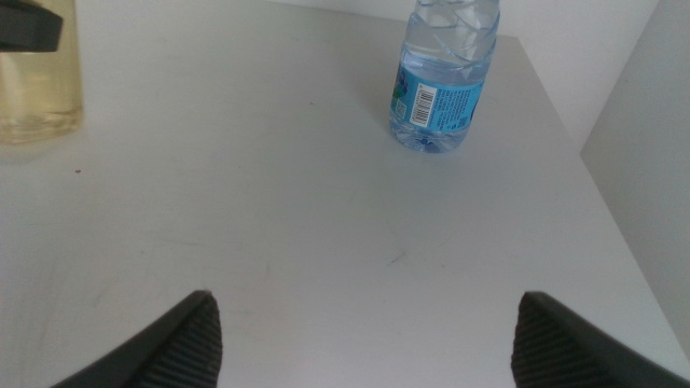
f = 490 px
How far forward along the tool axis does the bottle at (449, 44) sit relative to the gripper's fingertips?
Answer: 250 millimeters
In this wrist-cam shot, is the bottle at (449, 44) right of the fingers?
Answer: yes
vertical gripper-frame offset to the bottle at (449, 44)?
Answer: up by 50 millimeters
